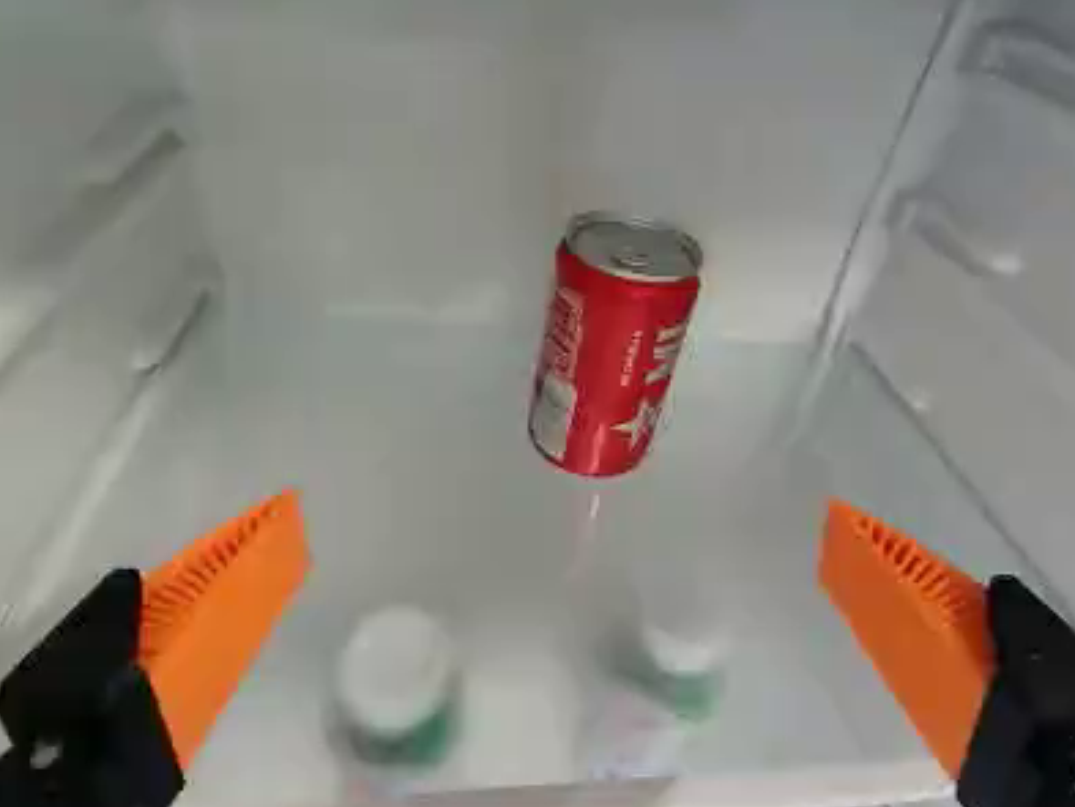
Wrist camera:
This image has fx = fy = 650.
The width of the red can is 54 mm.
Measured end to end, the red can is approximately 114 mm.
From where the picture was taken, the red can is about 254 mm away.
